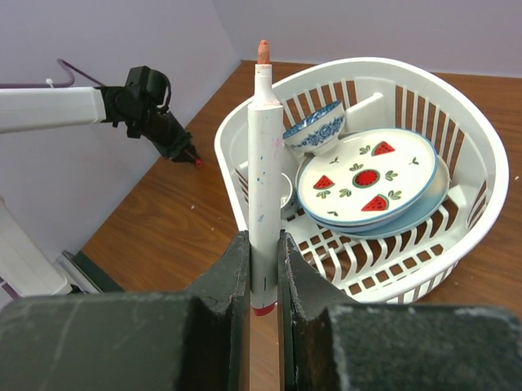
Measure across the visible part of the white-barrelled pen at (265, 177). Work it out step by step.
Real size ~ 1.2 cm
Opposite edges: (248, 177), (280, 177)
Size in pixels = 280 - 248 = 32 px
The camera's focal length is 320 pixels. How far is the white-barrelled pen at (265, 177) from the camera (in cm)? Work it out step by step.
Distance from the camera = focal length * real size / size in pixels = 320 * 1.2 / 32 = 12.0 cm
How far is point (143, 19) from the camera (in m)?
0.747
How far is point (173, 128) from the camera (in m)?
0.667
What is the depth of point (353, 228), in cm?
43.5
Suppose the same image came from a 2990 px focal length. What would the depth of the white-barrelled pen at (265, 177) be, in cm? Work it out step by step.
Distance from the camera = focal length * real size / size in pixels = 2990 * 1.2 / 32 = 112.1 cm
